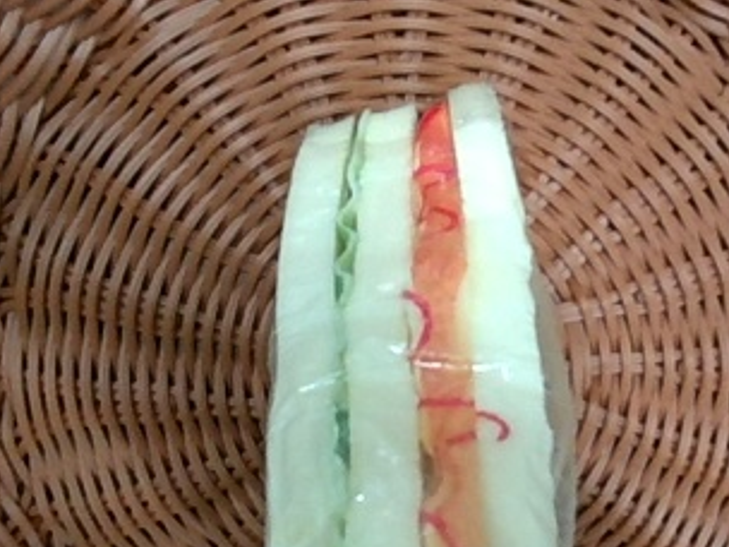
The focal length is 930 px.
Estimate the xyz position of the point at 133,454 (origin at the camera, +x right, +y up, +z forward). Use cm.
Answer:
(-5.9, -4.7, 24.8)

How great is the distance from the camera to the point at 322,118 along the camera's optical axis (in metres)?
0.237

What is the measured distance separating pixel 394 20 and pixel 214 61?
0.150 ft

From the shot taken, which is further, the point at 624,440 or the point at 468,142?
the point at 624,440

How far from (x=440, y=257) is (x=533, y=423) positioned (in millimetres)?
38

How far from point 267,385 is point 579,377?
0.265 feet

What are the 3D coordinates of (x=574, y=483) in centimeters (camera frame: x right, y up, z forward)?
(4.1, -4.1, 17.7)

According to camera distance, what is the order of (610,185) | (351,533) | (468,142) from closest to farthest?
(351,533) < (468,142) < (610,185)

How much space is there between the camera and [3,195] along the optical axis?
242 millimetres

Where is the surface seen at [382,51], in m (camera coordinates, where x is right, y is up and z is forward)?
(0.005, 0.055, 0.234)

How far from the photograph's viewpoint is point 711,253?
22.8 cm

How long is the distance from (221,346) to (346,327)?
0.266ft

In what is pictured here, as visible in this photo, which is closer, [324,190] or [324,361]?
[324,361]

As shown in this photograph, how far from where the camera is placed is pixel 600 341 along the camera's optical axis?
0.769 feet

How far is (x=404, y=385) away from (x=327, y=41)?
0.354ft

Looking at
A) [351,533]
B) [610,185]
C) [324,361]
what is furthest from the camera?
[610,185]

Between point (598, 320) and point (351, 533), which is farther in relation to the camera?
point (598, 320)

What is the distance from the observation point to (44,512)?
247 mm

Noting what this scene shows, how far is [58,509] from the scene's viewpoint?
0.813 feet

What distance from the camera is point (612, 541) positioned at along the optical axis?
23.7cm

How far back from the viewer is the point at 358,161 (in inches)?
7.77

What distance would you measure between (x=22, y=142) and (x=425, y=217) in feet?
0.369

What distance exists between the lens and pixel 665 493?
233 mm
